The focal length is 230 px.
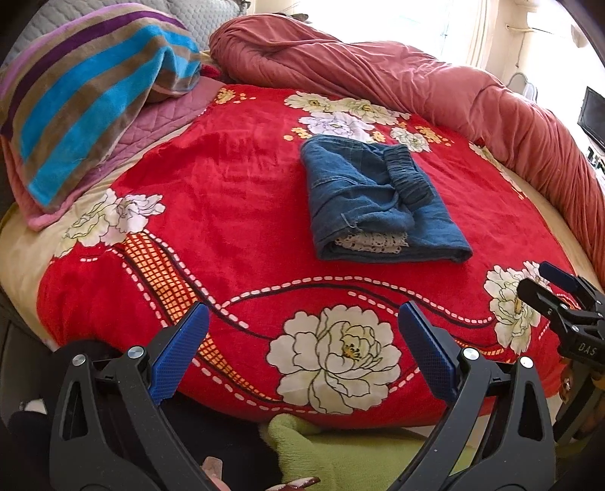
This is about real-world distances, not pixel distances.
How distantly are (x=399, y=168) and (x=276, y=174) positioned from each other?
0.16 meters

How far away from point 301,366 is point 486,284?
0.738 feet

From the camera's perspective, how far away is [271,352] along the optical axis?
0.489 feet

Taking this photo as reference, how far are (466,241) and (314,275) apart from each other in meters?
0.18

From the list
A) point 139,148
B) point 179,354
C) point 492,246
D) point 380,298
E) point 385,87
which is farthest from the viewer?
point 385,87

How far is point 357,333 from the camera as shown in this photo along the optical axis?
0.542ft

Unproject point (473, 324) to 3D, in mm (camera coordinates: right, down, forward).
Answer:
(168, 82, 173)

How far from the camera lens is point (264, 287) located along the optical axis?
182mm

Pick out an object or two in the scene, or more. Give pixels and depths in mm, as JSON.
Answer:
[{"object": "red floral blanket", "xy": [235, 196], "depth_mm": 257}, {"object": "gathered elastic waistband", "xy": [408, 178], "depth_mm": 213}, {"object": "folded denim pants", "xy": [382, 204], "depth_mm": 203}]

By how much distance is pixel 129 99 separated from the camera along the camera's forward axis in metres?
0.26

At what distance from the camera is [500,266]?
0.23 m

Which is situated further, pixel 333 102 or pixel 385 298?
pixel 333 102

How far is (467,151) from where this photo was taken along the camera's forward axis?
504 mm

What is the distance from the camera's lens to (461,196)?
333 millimetres

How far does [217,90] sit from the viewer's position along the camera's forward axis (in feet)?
1.71

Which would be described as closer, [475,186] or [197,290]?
[197,290]

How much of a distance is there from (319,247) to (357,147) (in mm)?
151

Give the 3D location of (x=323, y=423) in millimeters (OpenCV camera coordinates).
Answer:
(17, 141, 139)
